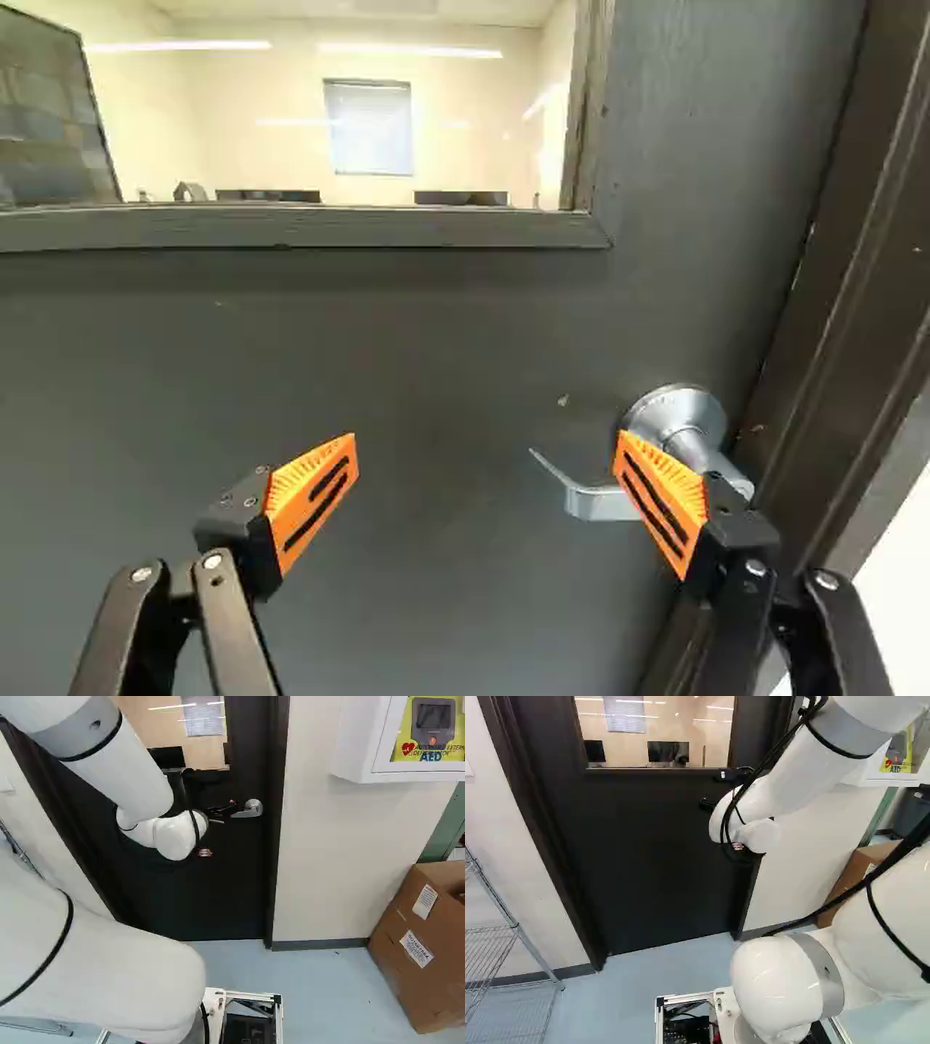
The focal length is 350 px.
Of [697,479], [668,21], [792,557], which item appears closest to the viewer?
[697,479]

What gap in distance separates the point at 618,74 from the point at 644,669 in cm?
60.9

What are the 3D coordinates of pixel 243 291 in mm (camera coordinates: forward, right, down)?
(212, -143, -44)

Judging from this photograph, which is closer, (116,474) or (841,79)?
(841,79)

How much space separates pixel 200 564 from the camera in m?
0.100

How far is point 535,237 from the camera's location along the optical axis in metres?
0.204

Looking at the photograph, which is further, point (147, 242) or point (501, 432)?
point (501, 432)

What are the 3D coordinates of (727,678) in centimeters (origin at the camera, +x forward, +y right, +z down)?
(7.6, 5.7, 7.2)

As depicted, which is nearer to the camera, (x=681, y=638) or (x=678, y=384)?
(x=678, y=384)

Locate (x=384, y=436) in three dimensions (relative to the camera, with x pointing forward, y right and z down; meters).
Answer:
(0.259, -0.069, 0.054)

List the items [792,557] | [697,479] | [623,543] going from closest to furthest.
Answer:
[697,479] → [792,557] → [623,543]

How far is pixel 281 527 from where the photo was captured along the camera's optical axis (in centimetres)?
12.3

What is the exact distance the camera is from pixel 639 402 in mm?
266

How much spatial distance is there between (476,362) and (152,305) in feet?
0.675

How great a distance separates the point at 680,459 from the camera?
0.244 m

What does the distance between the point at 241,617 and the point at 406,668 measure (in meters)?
0.387

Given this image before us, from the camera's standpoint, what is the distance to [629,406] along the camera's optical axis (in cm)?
26.9

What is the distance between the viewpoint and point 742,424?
28.1 centimetres

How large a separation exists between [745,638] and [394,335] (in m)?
0.210

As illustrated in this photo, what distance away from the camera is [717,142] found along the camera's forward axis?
0.200 m

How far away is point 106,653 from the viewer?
78 mm

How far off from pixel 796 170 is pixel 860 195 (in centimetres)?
3.7

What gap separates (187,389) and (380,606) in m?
0.258
